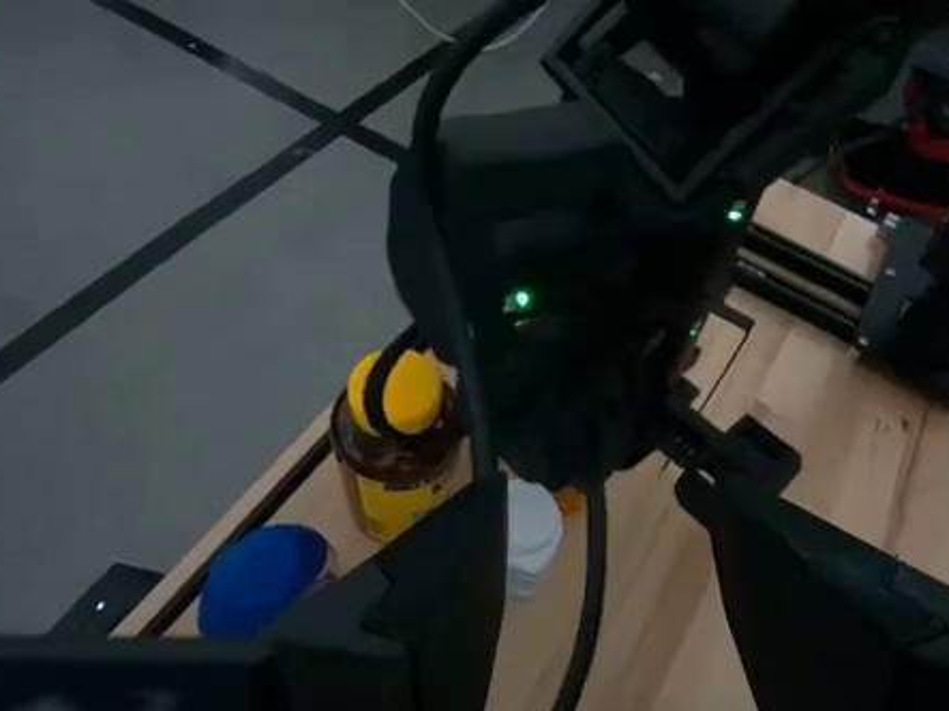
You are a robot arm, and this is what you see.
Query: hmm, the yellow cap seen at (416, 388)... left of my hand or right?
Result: Left
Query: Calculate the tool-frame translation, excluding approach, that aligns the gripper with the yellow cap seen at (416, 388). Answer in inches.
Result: 3.3in left, 2.5in down
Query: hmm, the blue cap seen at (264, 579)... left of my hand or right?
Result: Left
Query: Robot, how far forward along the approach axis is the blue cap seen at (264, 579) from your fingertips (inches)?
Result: ~7.2in
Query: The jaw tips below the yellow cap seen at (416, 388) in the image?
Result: Yes
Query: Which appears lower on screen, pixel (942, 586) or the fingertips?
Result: Pixel (942, 586)
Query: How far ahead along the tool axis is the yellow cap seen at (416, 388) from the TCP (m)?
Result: ~0.237m
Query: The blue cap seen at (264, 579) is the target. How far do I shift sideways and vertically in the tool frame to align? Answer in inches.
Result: 6.0in left, 5.6in down
